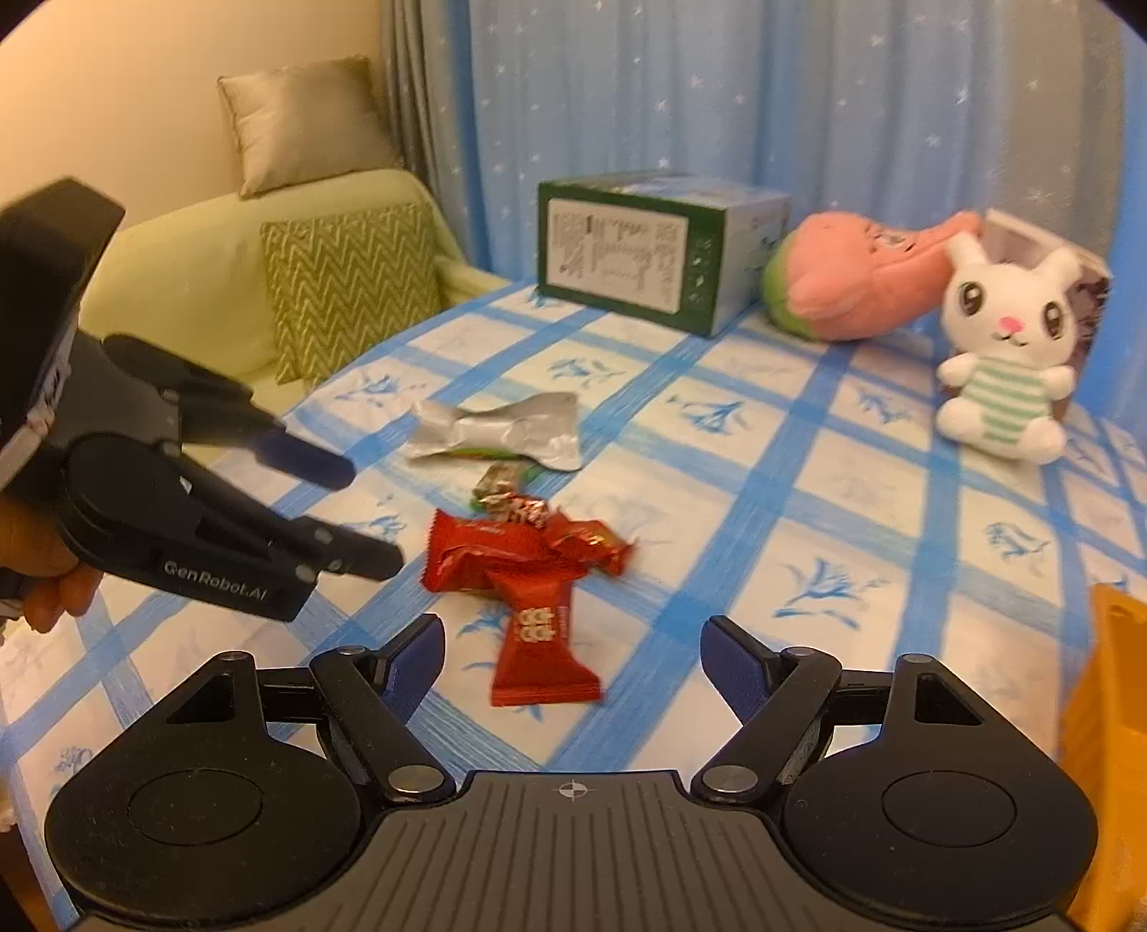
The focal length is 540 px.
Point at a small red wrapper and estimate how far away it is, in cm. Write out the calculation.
Position in the image: (535, 671)
Endpoints: (538, 566), (546, 702)
Apparent span = √((546 - 538)² + (702 - 566)²) = 136 px
Real span ≈ 5.8 cm
Distance = focal length · real span / apparent span = 540 · 5.8 / 136 = 23.0 cm
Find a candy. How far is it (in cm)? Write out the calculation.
Position in the image: (464, 548)
Endpoints: (484, 590), (495, 521)
Apparent span = √((495 - 484)² + (590 - 521)²) = 70 px
Real span ≈ 3.3 cm
Distance = focal length · real span / apparent span = 540 · 3.3 / 70 = 25.5 cm
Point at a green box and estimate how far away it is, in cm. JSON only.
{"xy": [674, 250], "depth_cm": 44.0}
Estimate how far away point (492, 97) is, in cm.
98.2
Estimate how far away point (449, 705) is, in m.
0.21
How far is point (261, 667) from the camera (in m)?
0.22
